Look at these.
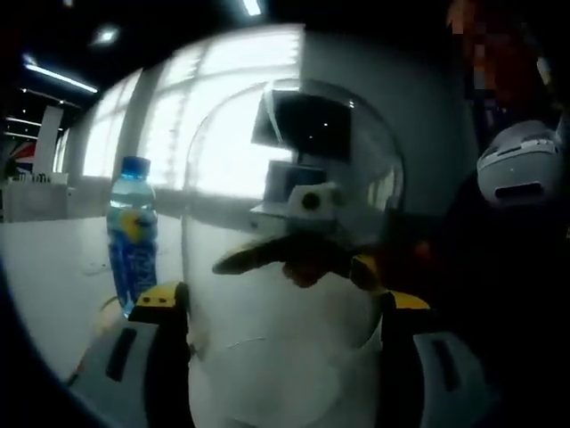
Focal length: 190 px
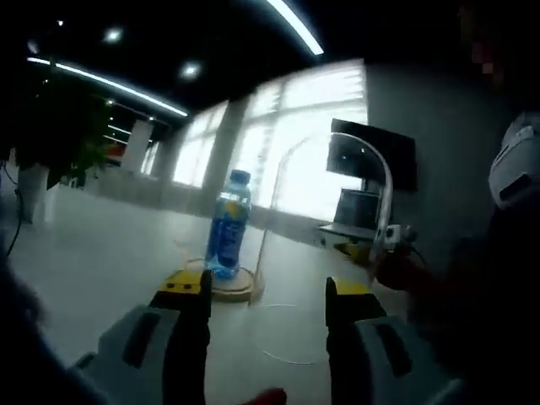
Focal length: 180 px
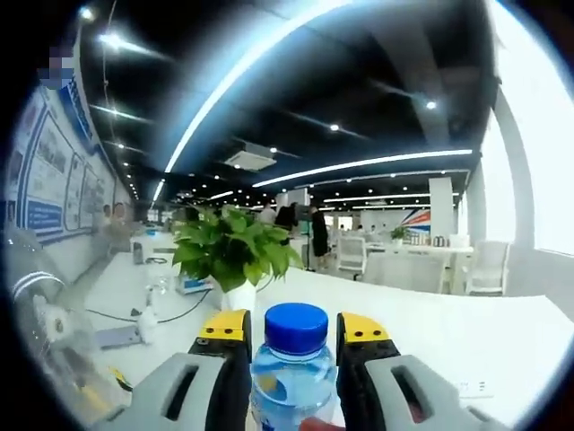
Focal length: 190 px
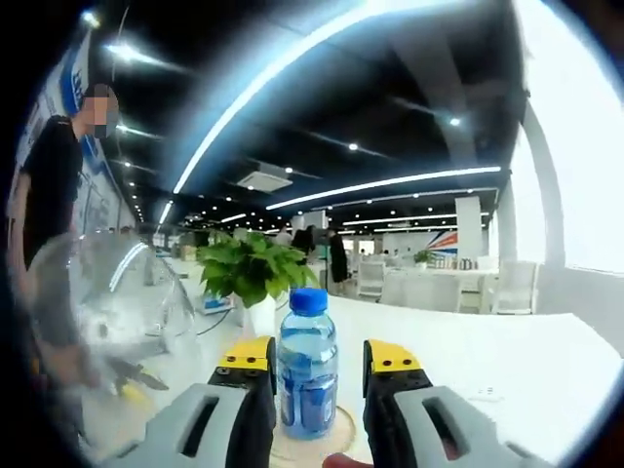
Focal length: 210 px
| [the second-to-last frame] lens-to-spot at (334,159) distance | 3.95 m |
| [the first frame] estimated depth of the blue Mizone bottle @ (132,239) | 0.15 m |
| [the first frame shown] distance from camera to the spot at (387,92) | 1.12 m |
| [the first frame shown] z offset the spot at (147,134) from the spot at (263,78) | 0.23 m |
